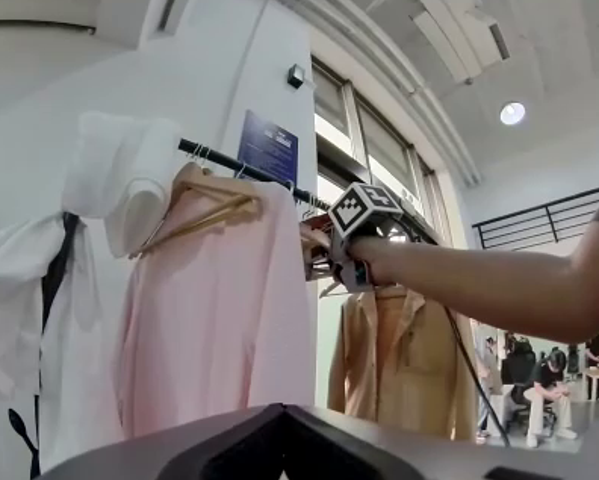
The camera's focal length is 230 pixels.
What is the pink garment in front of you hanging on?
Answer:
A wooden hanger on a dark rail
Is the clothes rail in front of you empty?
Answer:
No, there are clothes hanging on it.
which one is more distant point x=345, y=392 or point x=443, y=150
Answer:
point x=443, y=150
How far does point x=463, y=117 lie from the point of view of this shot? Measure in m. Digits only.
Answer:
3.89
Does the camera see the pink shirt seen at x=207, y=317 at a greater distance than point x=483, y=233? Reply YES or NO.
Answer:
NO
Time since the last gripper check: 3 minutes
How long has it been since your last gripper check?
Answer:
It has been 3 minutes since my last gripper check.
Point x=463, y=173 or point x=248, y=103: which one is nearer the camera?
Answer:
point x=248, y=103
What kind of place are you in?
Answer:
An indoor room with white walls
